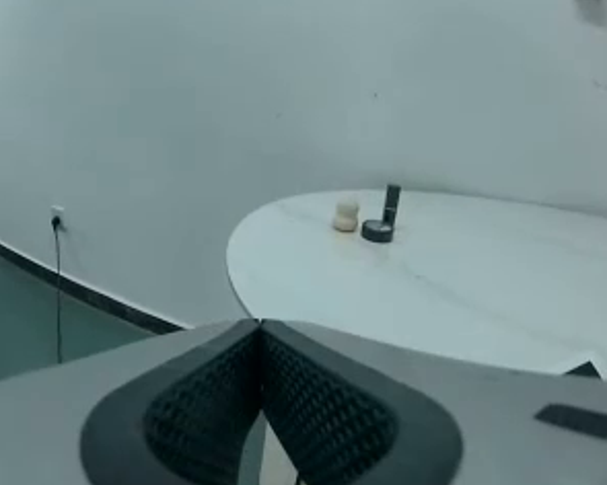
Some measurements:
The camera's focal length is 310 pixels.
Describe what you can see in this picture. Your dark gripper jaws point towards a white table with rounded edges that holds a small cream object and a dark object with an upright part, with a pale wall behind and a cord plugged into an outlet on the left.
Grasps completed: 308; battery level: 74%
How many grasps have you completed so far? I have completed 308 grasps so far.
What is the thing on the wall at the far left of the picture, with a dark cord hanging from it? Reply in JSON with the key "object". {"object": "power outlet"}
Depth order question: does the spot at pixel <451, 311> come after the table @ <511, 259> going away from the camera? No.
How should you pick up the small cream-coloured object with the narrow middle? Close your jaws gently around its narrow middle and lift it straight up, taking care not to knock the dark object beside it.
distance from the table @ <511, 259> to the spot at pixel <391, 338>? From the table @ <511, 259> to the spot at pixel <391, 338> it is 0.29m.
